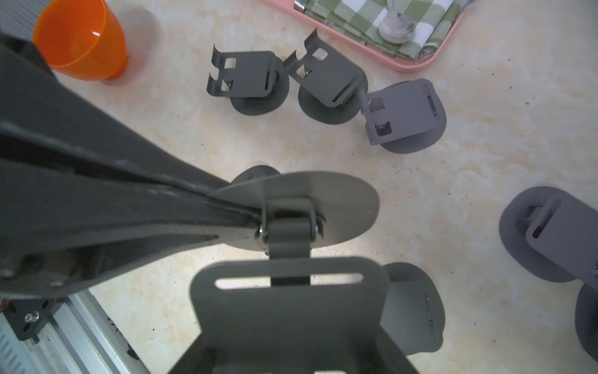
<question>Answer this for the image: the spot at pixel (61, 20) closer to the camera than the spot at pixel (531, 317)? Reply YES or NO.</question>
<answer>NO</answer>
<question>Which of the spot at pixel (51, 28) and the spot at pixel (194, 297) is at the front, depth-wise? Tell me briefly.</question>
<answer>The spot at pixel (194, 297), by the look of it.</answer>
<question>I want to know how far the spot at pixel (322, 48) is from the camera. Roughly is fine. Tell me briefly.</question>
<answer>It's 256 mm away.</answer>
